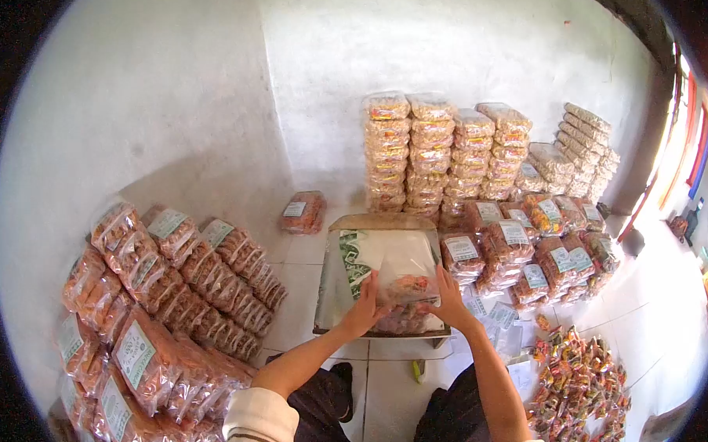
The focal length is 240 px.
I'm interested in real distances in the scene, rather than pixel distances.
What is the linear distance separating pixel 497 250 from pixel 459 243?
13.8 centimetres

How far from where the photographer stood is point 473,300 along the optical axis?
811 mm

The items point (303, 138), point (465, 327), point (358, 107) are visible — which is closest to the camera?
point (465, 327)

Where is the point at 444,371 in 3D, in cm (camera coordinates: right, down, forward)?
(29.5, 49.0, 63.5)

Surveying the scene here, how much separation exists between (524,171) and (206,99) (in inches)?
51.03

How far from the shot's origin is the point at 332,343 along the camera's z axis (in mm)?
393

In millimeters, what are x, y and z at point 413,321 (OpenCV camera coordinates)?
(147, 248, 544)

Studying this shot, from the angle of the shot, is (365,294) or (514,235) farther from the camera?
(514,235)

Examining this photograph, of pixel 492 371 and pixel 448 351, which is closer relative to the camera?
pixel 492 371

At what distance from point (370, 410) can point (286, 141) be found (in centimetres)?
115.2

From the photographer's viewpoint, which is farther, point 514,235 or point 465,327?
point 514,235

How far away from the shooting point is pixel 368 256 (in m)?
0.80

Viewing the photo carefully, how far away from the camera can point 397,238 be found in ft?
2.76

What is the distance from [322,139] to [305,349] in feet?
3.10

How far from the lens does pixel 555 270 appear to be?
625 millimetres

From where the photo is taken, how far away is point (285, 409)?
21.2 centimetres

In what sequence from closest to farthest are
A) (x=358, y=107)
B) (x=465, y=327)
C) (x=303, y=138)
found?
(x=465, y=327)
(x=358, y=107)
(x=303, y=138)

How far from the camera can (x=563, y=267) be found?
60.5 centimetres

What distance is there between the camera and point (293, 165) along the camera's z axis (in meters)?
1.18

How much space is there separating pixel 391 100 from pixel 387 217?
42.3cm

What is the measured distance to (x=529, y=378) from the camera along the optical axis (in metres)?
0.53

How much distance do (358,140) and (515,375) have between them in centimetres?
117.0

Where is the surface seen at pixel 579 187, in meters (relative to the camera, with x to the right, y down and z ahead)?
(1.081, -0.183, 0.765)
